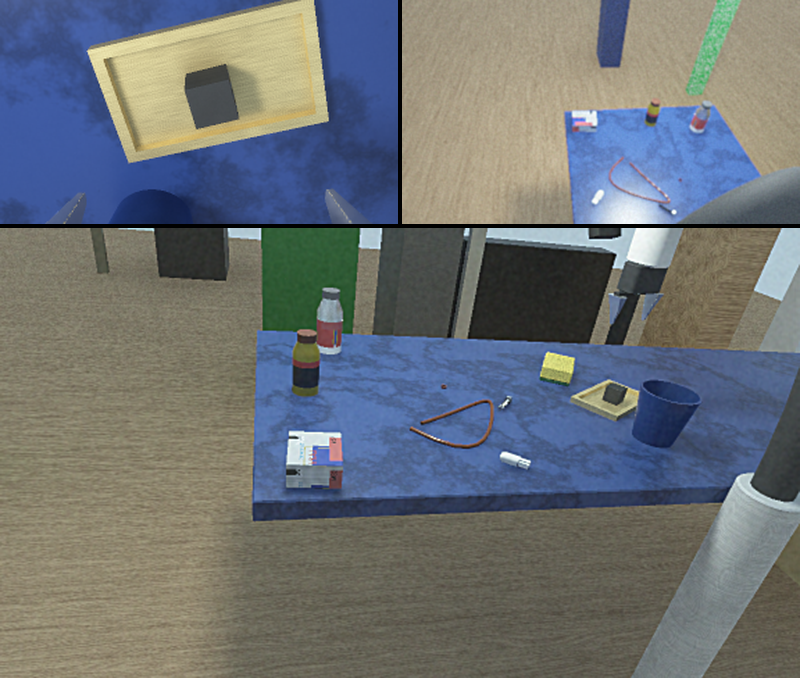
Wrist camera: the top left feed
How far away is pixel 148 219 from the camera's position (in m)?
0.282

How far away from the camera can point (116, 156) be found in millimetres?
308

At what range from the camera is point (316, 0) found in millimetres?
255

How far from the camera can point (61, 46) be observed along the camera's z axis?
0.268 m

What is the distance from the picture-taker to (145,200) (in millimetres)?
305

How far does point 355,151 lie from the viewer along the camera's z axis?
1.004ft
